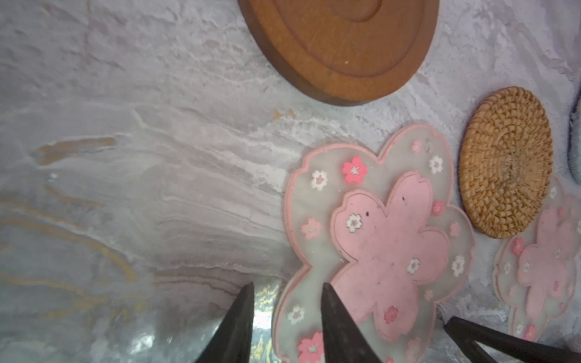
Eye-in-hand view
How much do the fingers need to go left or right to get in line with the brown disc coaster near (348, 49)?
0.028m right.

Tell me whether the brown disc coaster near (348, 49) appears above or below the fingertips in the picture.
Above.

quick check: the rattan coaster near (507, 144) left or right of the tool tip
Right.

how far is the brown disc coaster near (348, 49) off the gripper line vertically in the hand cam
0.095m up.

